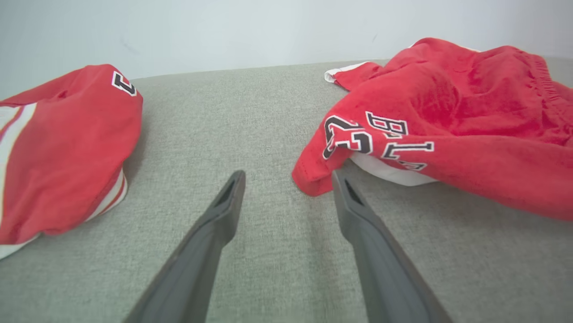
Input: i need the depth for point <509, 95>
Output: Around 17.7 cm.
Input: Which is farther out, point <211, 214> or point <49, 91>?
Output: Point <49, 91>.
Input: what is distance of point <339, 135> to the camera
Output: Around 12.2 cm.
